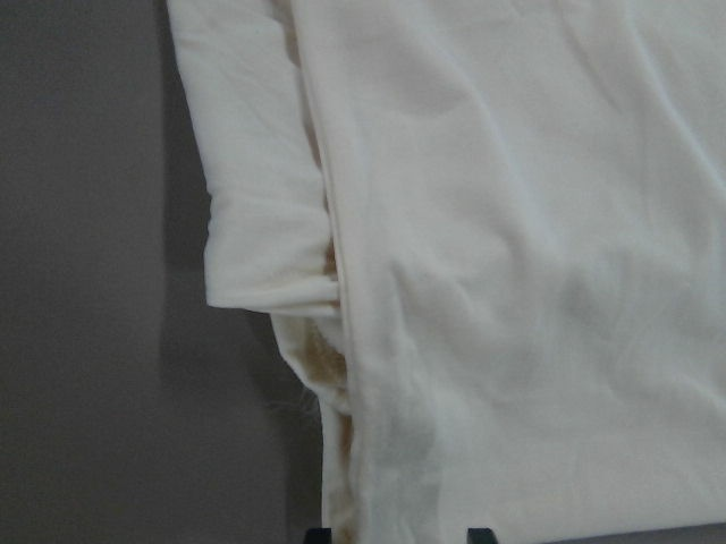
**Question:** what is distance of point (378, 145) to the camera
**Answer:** Point (378, 145) sits about 6.7in away.

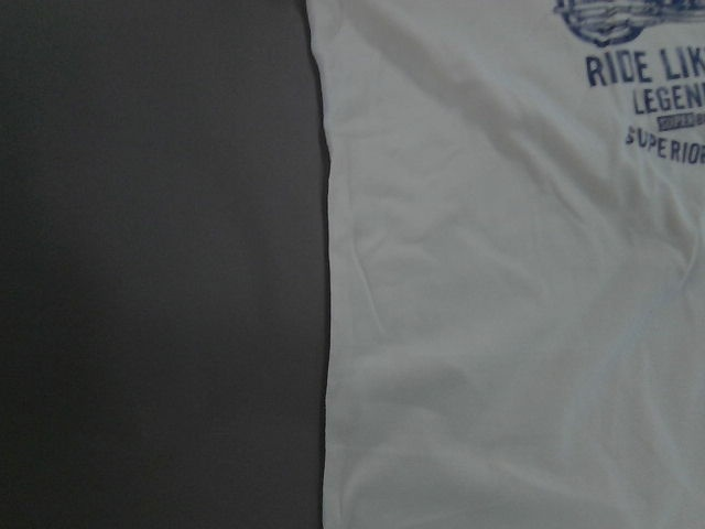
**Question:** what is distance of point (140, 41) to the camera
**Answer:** Point (140, 41) sits about 8.5in away.

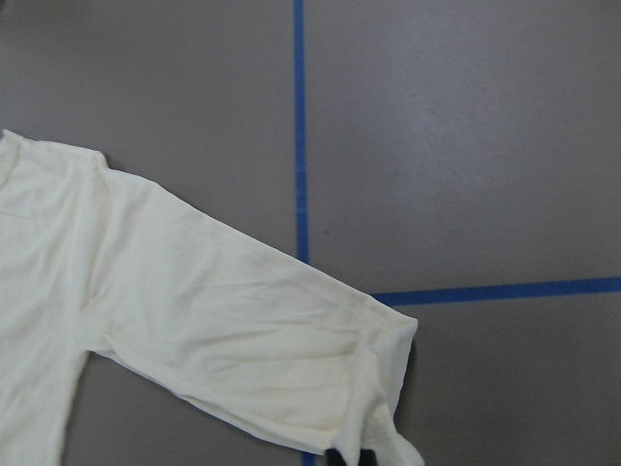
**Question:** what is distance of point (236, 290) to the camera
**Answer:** Point (236, 290) sits about 14.3in away.

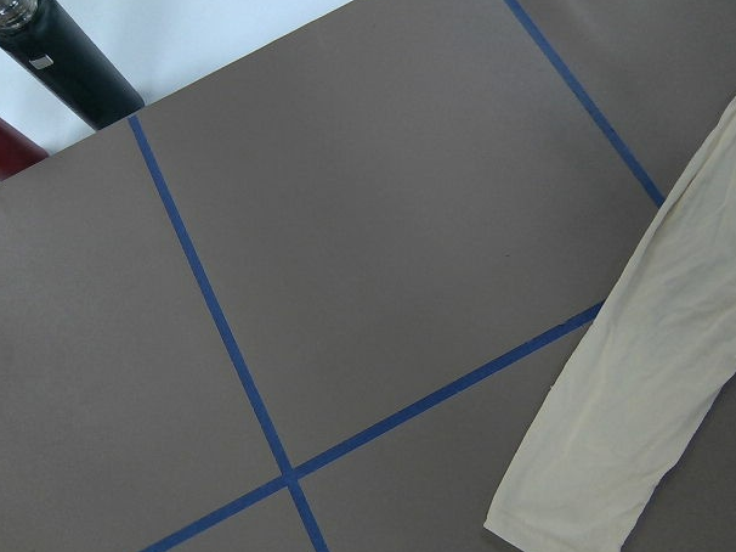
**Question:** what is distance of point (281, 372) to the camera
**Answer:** Point (281, 372) sits about 19.7in away.

